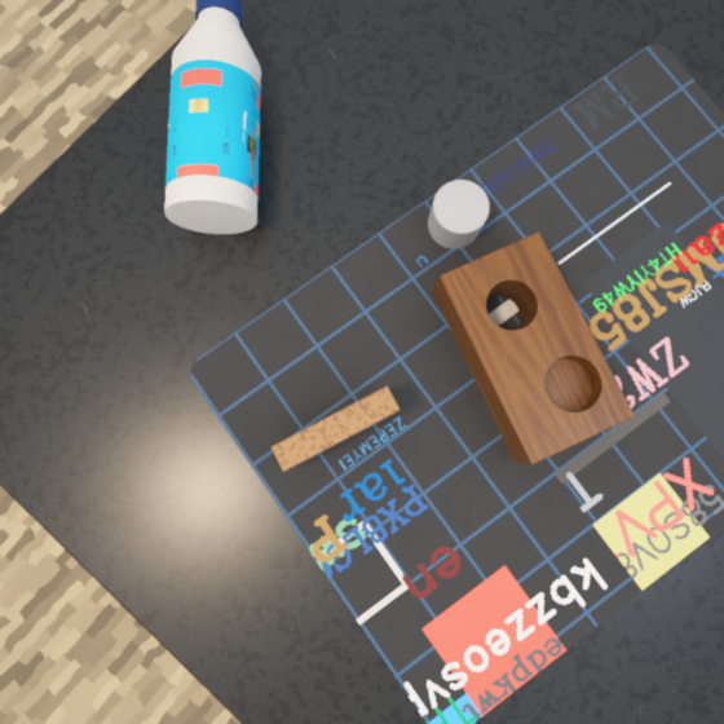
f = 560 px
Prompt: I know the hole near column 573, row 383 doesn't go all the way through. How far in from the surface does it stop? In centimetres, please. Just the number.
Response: 1.5

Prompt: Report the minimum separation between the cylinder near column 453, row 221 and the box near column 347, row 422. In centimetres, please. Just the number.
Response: 10.5

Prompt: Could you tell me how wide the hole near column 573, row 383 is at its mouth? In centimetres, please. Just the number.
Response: 3.3

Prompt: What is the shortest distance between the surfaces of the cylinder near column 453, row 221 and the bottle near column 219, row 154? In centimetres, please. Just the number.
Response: 11.0

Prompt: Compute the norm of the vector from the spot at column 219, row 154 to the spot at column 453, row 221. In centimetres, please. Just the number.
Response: 14.6

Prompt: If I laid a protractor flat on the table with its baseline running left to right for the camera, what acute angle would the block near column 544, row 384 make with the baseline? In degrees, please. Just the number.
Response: 66

